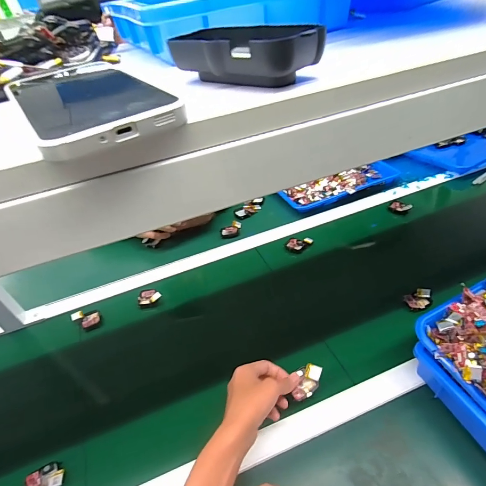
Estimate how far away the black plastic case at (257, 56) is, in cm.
20.8
